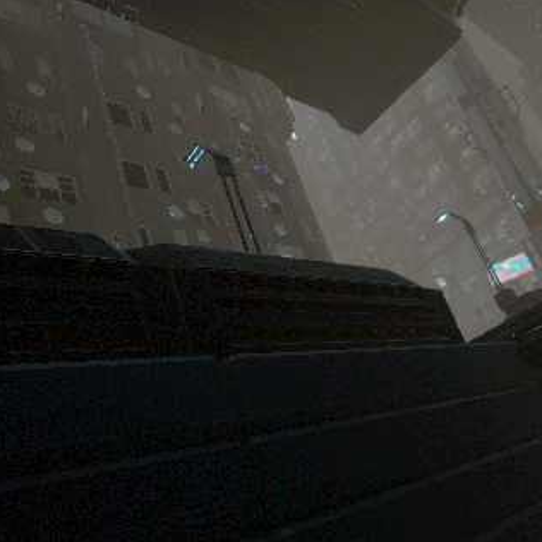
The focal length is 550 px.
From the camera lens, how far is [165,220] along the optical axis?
2087 centimetres

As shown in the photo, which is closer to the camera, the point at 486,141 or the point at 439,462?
the point at 439,462

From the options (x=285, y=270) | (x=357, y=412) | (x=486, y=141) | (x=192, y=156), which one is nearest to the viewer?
(x=357, y=412)

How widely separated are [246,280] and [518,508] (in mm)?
5469

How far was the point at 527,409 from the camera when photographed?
9.29 meters

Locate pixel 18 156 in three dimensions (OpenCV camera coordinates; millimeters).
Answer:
(-8703, -3879, 20517)

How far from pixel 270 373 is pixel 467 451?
355cm

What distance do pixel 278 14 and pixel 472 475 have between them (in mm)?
17494

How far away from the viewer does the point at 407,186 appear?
61.5 meters

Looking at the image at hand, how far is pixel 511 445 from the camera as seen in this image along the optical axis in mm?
8750

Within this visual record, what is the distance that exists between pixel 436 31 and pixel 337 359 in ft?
62.7

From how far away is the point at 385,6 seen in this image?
2090 centimetres

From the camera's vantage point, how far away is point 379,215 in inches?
2526

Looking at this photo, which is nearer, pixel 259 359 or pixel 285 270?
pixel 259 359

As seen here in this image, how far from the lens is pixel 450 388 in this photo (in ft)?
26.9

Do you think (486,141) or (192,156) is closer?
(192,156)

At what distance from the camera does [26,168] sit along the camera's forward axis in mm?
20538

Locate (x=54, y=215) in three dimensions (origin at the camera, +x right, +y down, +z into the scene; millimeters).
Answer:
(-7347, -1822, 19938)

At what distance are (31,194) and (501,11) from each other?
131ft

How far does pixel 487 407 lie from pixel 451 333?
178cm

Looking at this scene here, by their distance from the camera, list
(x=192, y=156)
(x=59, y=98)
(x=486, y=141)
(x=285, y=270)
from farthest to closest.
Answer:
(x=486, y=141) > (x=59, y=98) > (x=192, y=156) > (x=285, y=270)

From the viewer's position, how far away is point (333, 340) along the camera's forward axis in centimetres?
786

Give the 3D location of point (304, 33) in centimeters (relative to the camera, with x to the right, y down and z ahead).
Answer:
(136, -869, 2101)
